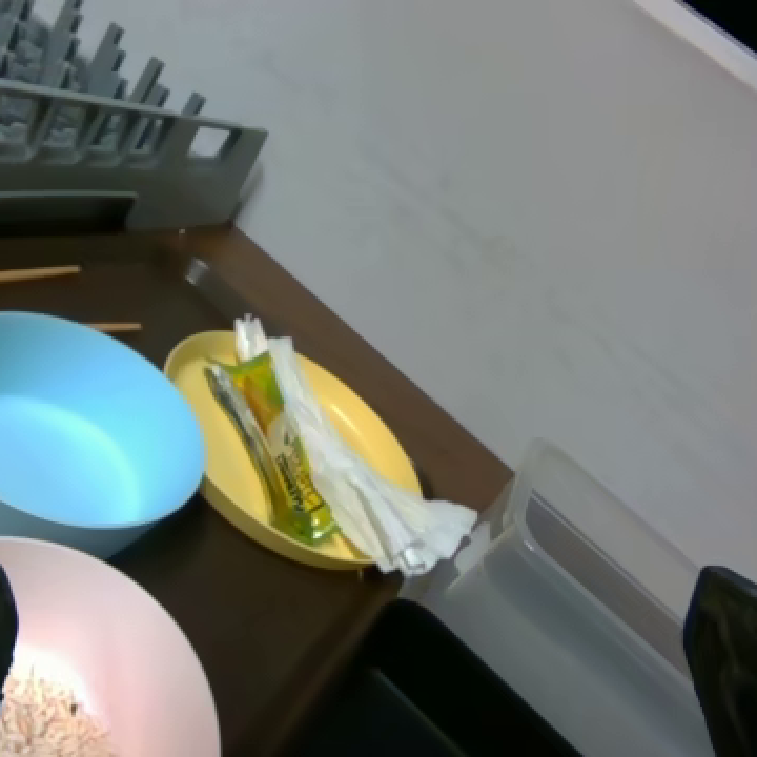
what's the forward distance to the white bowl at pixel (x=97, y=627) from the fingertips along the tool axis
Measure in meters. 0.108 m
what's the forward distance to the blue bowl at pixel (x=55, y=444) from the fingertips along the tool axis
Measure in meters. 0.205 m
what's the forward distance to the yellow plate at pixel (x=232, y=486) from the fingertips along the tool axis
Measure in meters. 0.243 m
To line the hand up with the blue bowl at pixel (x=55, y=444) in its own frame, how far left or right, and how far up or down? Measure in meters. left: 0.136 m; down: 0.091 m
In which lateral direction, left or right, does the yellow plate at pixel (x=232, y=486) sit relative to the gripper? left
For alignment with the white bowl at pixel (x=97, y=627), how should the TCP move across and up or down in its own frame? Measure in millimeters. left: 86 mm; down: 108 mm
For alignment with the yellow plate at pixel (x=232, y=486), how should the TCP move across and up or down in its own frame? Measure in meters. left: 0.061 m; down: 0.140 m
